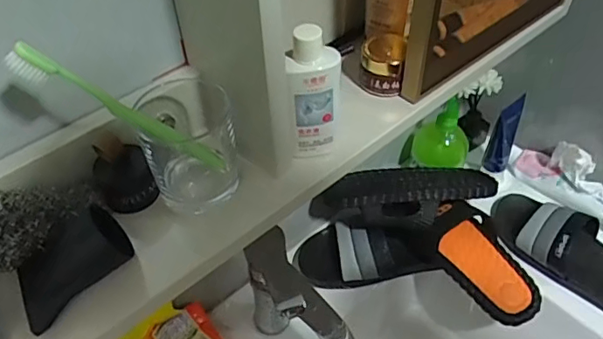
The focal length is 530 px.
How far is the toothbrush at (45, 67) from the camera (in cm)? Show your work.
Edges: (9, 51), (222, 171)
Real span across the line of sight: about 17.3 cm
Apparent span = sqrt((222 - 9)^2 + (171 - 51)^2) = 244 px
Depth = focal length * real span / apparent span = 530 * 17.3 / 244 = 37.6 cm
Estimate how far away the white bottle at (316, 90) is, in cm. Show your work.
Edges: (313, 23), (313, 157)
Real span across the line of sight: about 10.8 cm
Apparent span = 157 - 23 = 134 px
Depth = focal length * real span / apparent span = 530 * 10.8 / 134 = 42.7 cm
